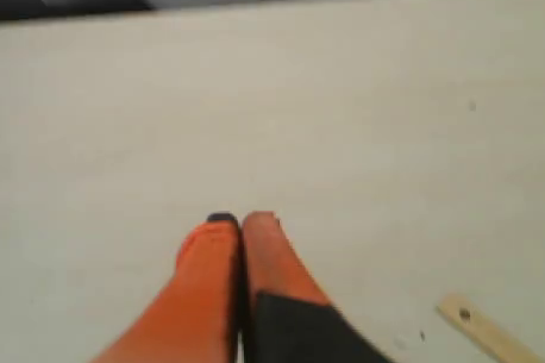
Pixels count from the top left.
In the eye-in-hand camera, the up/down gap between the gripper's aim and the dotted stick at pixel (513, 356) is 0.224 meters down.
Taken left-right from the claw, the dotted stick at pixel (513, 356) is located 0.180 meters to the right.
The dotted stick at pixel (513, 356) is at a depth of 0.389 meters.
